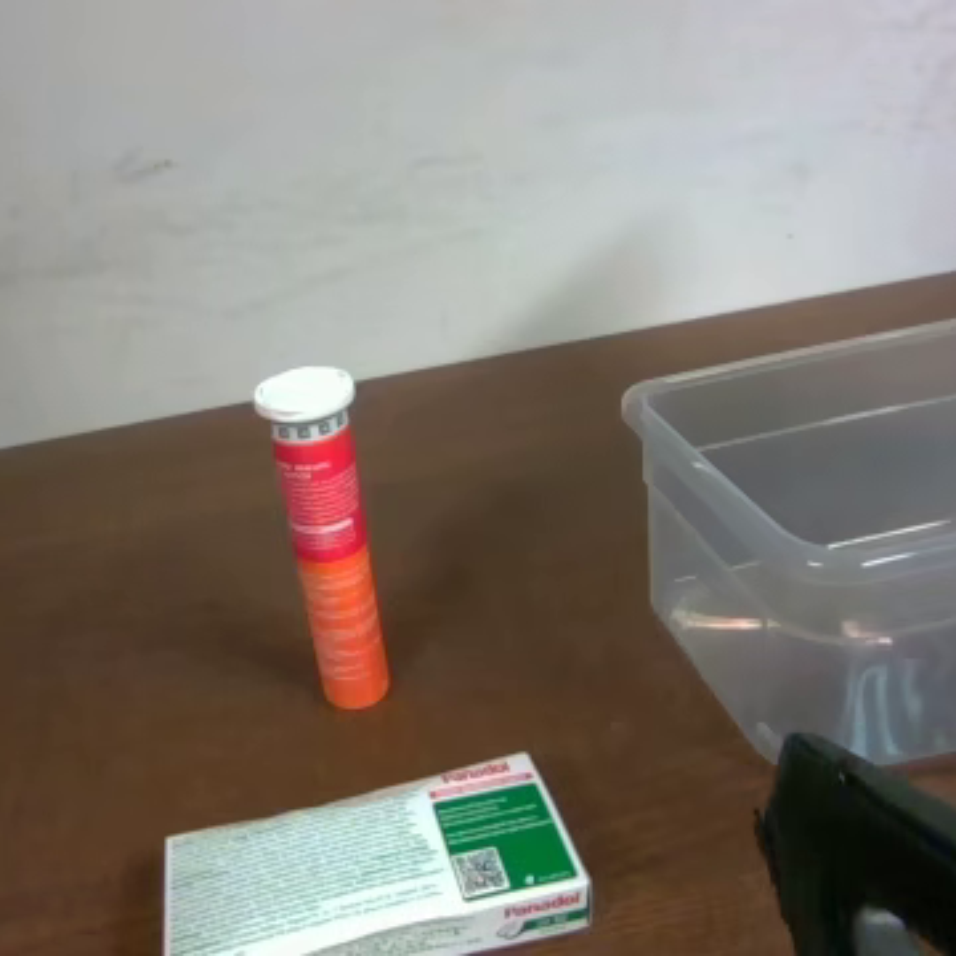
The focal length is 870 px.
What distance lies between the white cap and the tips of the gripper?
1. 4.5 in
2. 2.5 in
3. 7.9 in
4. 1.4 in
3
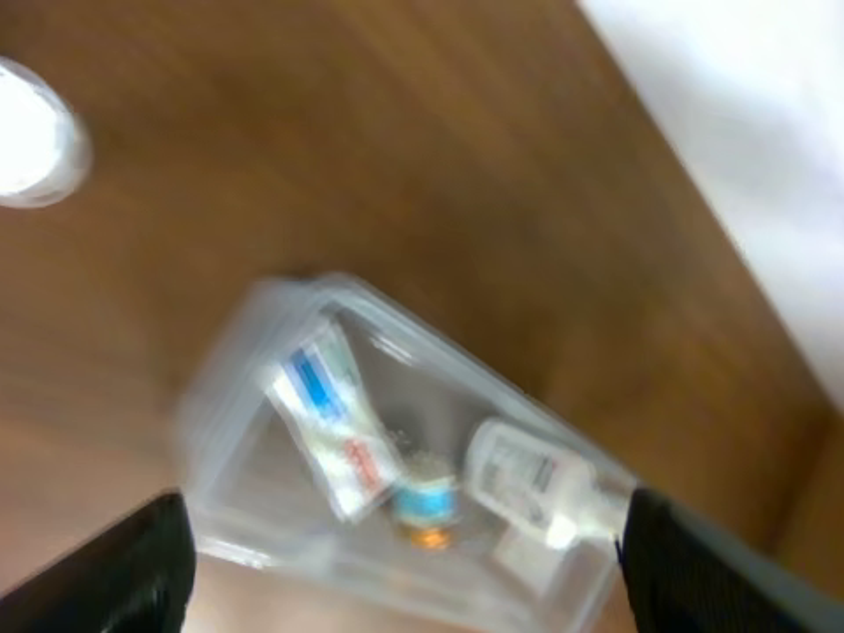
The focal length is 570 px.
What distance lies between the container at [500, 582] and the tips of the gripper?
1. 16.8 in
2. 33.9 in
1
